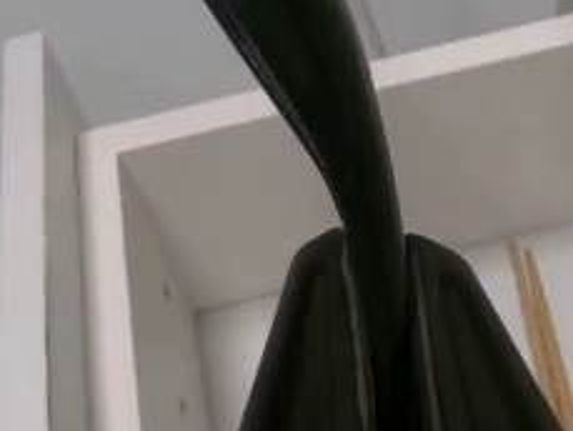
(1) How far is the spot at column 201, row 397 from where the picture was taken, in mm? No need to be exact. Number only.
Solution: 416
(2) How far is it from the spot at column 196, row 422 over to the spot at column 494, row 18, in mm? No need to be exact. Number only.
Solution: 290
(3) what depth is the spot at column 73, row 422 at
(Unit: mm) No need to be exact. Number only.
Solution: 263
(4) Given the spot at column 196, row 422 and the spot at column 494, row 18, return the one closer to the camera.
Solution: spot at column 196, row 422
